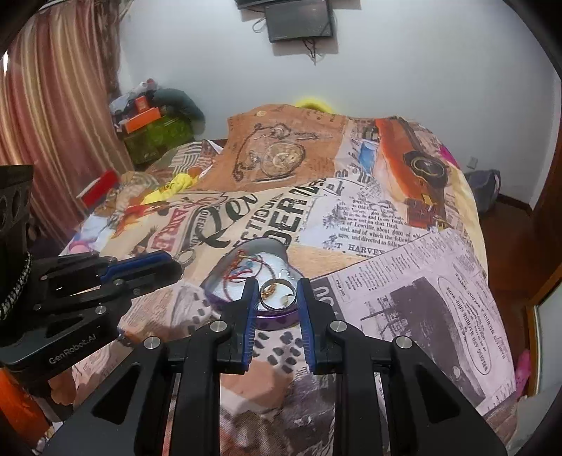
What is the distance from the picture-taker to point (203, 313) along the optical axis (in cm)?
21.3

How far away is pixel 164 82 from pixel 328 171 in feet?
5.919

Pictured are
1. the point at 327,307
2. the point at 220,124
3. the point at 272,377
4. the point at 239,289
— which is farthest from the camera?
the point at 220,124

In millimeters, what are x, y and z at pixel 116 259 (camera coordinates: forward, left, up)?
(128, 116, -20)

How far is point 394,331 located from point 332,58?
1.414 m

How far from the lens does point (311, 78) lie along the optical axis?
1.107m

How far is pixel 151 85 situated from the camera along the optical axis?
120.8 cm

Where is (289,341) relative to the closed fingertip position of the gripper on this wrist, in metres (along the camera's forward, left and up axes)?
(0.056, -0.014, -0.067)

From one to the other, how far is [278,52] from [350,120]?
32.69 inches

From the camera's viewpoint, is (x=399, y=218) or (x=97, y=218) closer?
(x=399, y=218)

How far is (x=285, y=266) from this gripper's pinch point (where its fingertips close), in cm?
10.2

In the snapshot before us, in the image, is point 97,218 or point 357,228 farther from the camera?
point 97,218

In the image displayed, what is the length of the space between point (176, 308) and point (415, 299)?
25.9 centimetres

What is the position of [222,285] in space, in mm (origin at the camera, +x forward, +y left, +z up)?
(216, 53, -56)

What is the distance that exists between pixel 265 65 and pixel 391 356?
61.50 inches

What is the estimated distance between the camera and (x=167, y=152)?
3.738 feet

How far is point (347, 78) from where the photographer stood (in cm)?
103.1

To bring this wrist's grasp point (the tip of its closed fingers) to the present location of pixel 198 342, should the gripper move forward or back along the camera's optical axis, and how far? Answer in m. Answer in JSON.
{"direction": "back", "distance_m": 0.061}

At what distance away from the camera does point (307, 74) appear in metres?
1.097

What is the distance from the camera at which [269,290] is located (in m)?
0.208

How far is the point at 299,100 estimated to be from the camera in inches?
49.07

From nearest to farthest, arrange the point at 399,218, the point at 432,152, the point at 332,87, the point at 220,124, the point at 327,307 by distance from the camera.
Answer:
the point at 327,307
the point at 399,218
the point at 432,152
the point at 332,87
the point at 220,124

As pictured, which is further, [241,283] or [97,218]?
[97,218]

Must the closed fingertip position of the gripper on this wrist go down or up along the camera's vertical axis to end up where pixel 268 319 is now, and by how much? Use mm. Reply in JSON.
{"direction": "down", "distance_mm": 41}

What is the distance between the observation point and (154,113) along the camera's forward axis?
3.959ft

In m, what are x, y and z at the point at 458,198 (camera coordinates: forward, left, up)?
(0.421, -0.497, 0.089)

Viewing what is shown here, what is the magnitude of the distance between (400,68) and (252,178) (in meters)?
1.181
